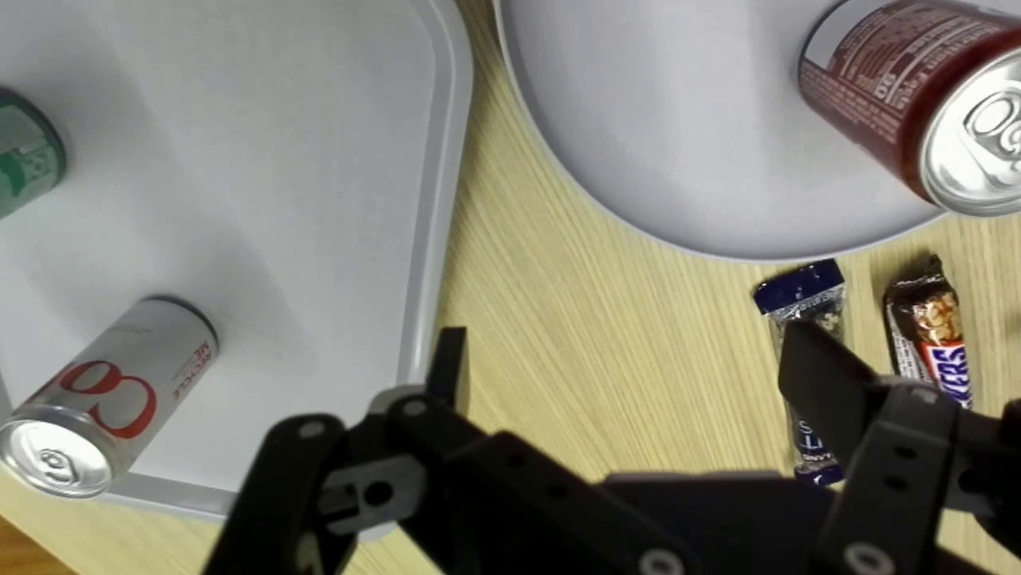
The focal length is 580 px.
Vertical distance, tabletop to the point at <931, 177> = 0.107 metres.
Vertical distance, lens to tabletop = 0.285 metres.
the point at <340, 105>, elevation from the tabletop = 0.000 metres.
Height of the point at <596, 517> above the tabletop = 0.235 metres.
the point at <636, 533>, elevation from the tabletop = 0.238 metres.
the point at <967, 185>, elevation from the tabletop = 0.108 metres.
